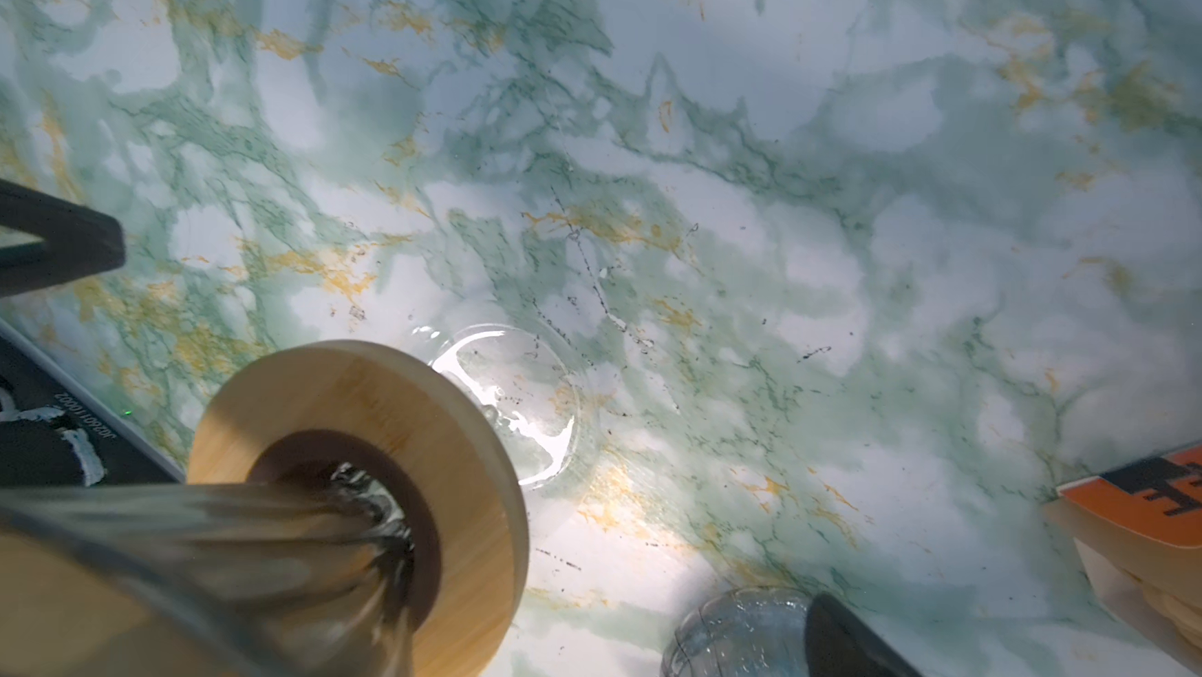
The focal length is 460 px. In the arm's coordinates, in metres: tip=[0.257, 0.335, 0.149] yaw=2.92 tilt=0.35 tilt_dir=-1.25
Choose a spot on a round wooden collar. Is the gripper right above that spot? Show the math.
Round wooden collar: pixel (329, 401)
Where the gripper would land: (632, 417)
Error right in the picture ≈ -0.068 m
Error up in the picture ≈ 0.035 m
Picture right, in the arm's axes = (cos(yaw), sin(yaw)) = (cos(2.92), sin(2.92)) = (-0.976, 0.220)
Picture up, in the arm's axes = (-sin(yaw), cos(yaw)) = (-0.220, -0.976)
Move = error right × picture right + error up × picture up = -0.068 × (-0.976, 0.220) + 0.035 × (-0.220, -0.976) = (0.059, -0.049) m
Target = tip + move = (0.257, 0.335) + (0.059, -0.049) = (0.316, 0.286) m
Distance to move = √(0.059² + (-0.049)²) = 0.077 m
Lined up (within 0.02 m)? 0.077 ≥ 0.02, so no
